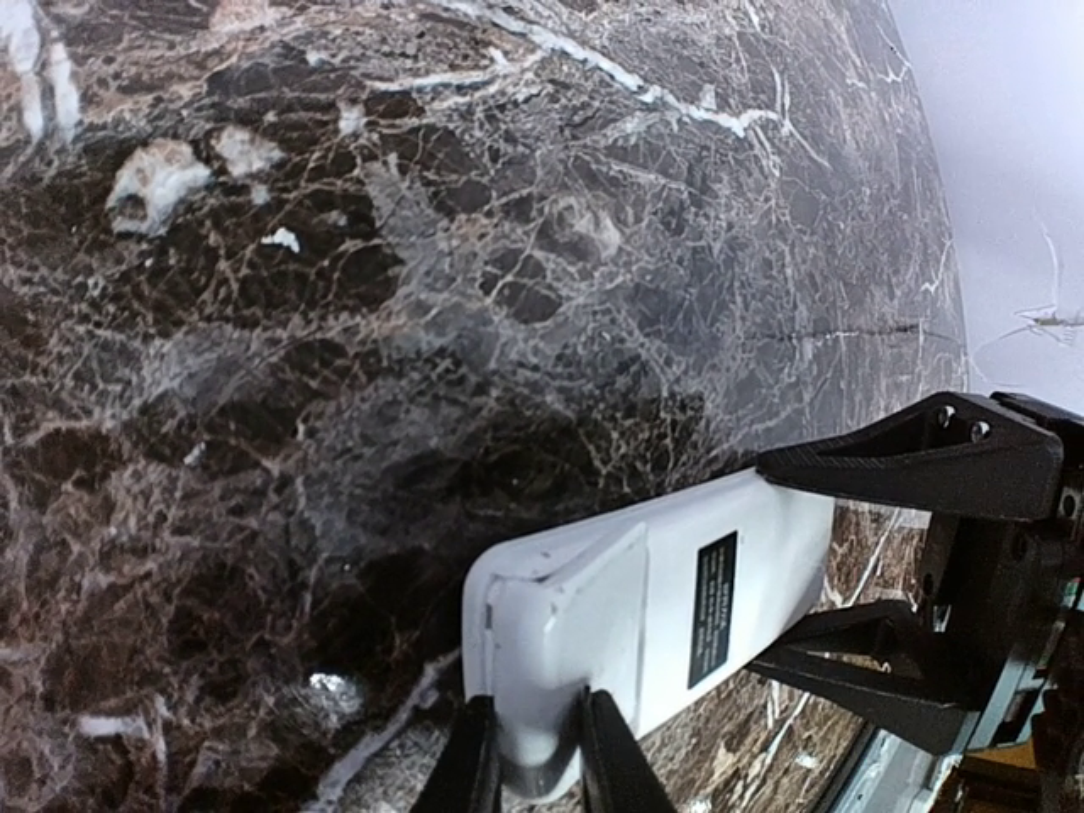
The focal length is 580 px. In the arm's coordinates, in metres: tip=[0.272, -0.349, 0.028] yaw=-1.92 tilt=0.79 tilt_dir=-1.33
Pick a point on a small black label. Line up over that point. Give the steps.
Small black label: at (717, 559)
Spot straight below the gripper: (541, 716)
Offset right in the image ≈ 0.052 m
Offset up in the image ≈ 0.019 m
Image right, in the arm's axes = (cos(yaw), sin(yaw)) = (cos(-1.92), sin(-1.92)) = (-0.342, -0.940)
Image up, in the arm's axes = (-sin(yaw), cos(yaw)) = (0.940, -0.342)
Move = offset right · image right + offset up · image up = 0.052 · (-0.342, -0.940) + 0.019 · (0.940, -0.342) = (0.000, -0.055) m
New position = tip + move = (0.272, -0.349) + (0.000, -0.055) = (0.272, -0.404) m
Distance to move = √(0.000² + (-0.055)²) = 0.055 m
Lined up to begin with (within 0.02 m)? 0.055 ≥ 0.02, so no
